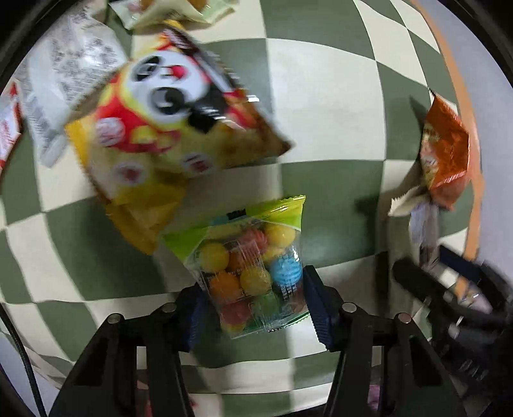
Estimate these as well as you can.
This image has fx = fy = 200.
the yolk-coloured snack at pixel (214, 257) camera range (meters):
0.10
